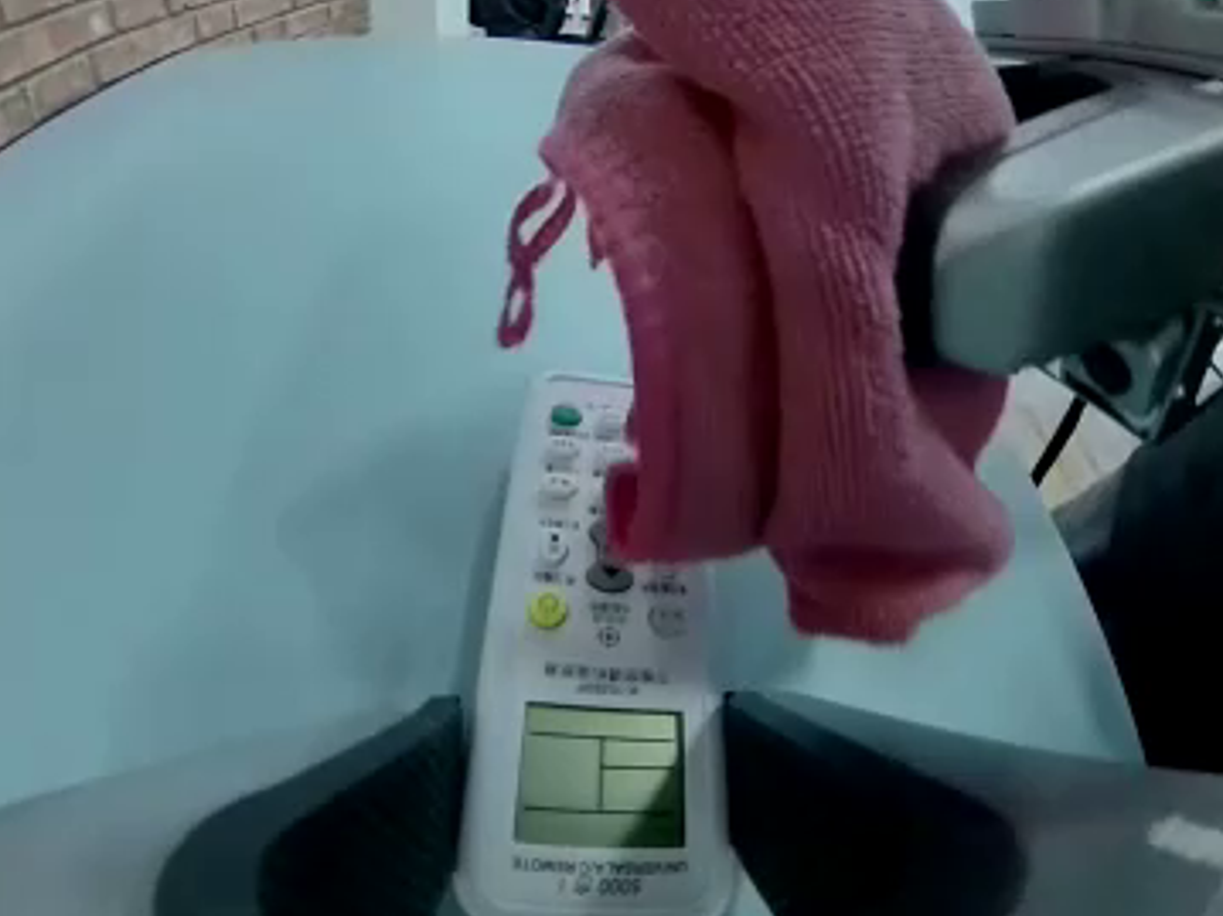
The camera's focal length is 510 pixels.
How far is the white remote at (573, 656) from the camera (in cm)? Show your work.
True span ≈ 3.6 cm
Opposite edges: (477, 651), (708, 664)
Span in the image = √((708 - 477)² + (664 - 651)²) = 231 px
Distance from the camera = focal length × true span / span in the image = 510 × 3.6 / 231 = 7.9 cm
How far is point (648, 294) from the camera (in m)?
0.075
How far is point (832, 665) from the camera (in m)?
0.121
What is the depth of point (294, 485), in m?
0.134
